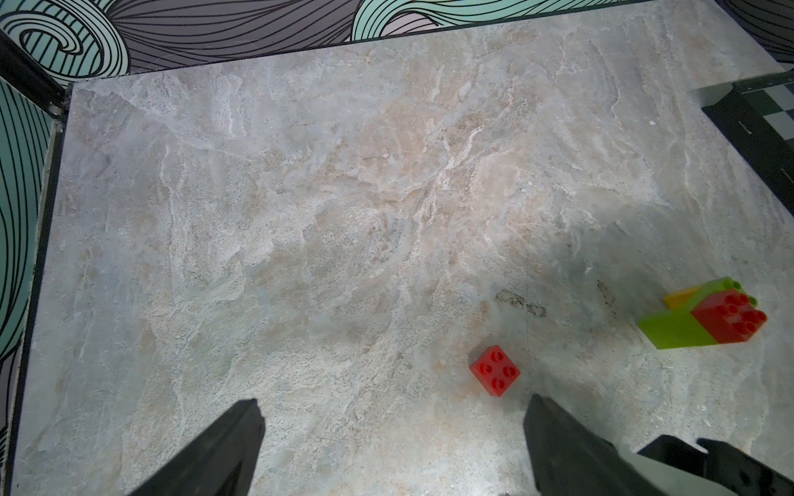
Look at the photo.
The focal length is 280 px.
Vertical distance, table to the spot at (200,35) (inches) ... 0.8
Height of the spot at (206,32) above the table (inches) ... 0.9
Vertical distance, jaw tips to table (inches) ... 7.5
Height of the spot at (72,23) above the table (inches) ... 2.0
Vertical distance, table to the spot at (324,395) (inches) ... 0.0
